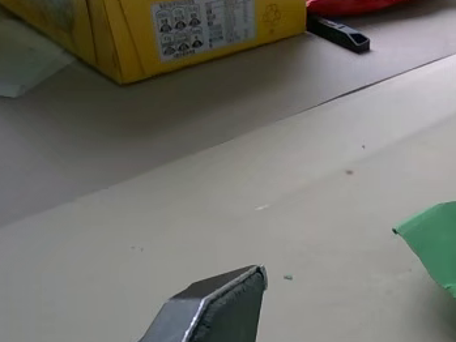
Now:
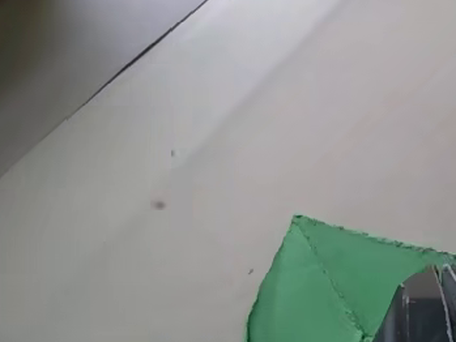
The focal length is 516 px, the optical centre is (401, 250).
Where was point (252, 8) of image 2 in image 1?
[437, 83]
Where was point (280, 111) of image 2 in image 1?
[444, 143]
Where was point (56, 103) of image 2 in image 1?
[293, 104]
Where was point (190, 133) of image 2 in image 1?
[378, 141]
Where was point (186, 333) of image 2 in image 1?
[353, 243]
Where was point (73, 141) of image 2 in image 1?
[299, 126]
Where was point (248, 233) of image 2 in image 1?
[408, 202]
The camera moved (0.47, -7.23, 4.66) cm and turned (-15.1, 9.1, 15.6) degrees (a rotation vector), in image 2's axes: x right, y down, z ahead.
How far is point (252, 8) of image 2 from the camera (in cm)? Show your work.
Match in image 1: (437, 83)
Lens distortion: small
With the camera's turn undone = (437, 83) rotated by (15.1, -9.1, -15.6) degrees = (281, -79)
Shift in y = -79 − 8 = -87 px
Pixels from centre = -79 − 250 = -329 px
Depth = (focal length × move down − pixels from centre × move ahead) ÷ shift = (516 × (-7.23) − (-329) × 4.66) ÷ (-87) = (-3730.68 − (-1533.14)) ÷ (-87) = -2197.54 ÷ (-87) = 25.3 cm
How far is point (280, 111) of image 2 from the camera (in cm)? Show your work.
Match in image 1: (444, 143)
Lens distortion: small
With the camera's turn undone = (444, 143) rotated by (15.1, -9.1, -15.6) degrees = (309, -7)
Shift in y = -7 − 111 = -118 px
Pixels from centre = -7 − 250 = -257 px
Depth = (focal length × move down − pixels from centre × move ahead) ÷ shift = (516 × (-7.23) − (-257) × 4.66) ÷ (-118) = (-3730.68 − (-1197.62)) ÷ (-118) = -2533.06 ÷ (-118) = 21.5 cm
